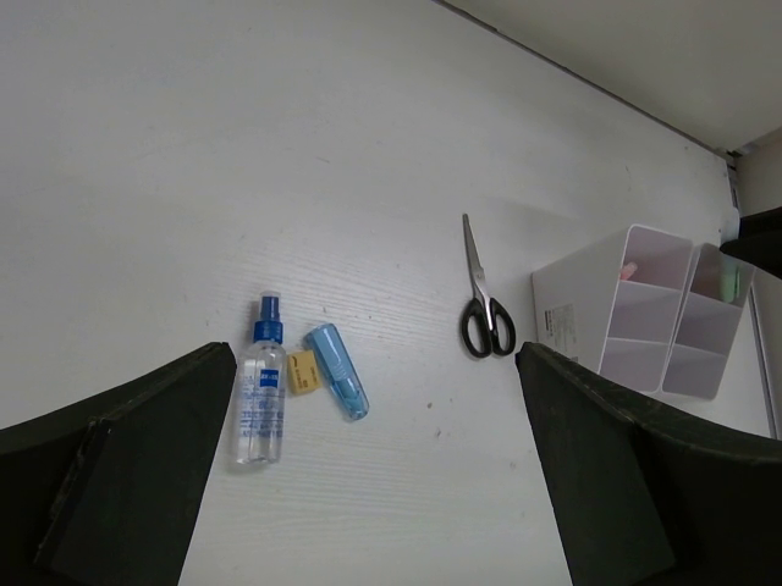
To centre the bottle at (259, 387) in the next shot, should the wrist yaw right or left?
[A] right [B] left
B

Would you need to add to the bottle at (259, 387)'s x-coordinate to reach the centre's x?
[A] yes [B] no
A

